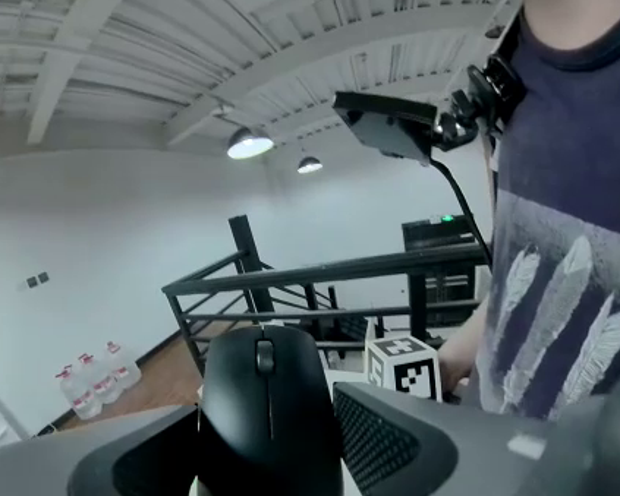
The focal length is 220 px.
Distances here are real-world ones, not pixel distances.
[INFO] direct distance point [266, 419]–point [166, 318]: 3.03 meters
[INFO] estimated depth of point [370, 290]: 4.94 meters
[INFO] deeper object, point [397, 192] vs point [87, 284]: Point [397, 192]
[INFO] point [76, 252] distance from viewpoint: 1.50 meters
